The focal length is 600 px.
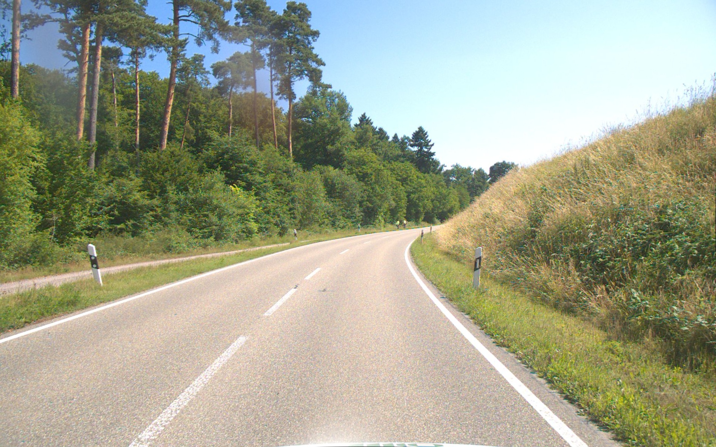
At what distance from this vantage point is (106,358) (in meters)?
6.72

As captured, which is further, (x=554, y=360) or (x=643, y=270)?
(x=643, y=270)

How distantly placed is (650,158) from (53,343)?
48.1 ft

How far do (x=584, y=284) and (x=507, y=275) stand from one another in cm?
500

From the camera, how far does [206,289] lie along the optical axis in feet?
43.9

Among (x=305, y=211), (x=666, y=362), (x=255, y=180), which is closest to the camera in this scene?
(x=666, y=362)

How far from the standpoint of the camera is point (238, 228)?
47275 mm

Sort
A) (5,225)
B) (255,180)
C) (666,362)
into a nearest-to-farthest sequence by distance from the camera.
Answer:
1. (666,362)
2. (5,225)
3. (255,180)

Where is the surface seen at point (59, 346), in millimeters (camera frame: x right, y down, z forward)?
(-3757, 1484, 7421)

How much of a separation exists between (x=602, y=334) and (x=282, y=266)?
13.7m

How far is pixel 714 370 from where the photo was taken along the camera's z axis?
20.0 feet

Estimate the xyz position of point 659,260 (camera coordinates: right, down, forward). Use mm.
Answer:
(4478, 595, 9131)

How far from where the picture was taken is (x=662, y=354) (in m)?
6.86

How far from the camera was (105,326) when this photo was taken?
859cm

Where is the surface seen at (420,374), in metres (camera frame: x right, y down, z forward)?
(0.57, 1.48, 6.02)

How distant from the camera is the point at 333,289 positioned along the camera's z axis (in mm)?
13640

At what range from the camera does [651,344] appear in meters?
7.60

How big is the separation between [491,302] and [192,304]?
5.39 meters

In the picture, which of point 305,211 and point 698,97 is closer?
point 698,97

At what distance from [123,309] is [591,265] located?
8.42m

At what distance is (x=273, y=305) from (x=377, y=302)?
199 cm

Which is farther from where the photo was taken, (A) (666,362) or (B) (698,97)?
(B) (698,97)

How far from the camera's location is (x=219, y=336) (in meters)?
7.97
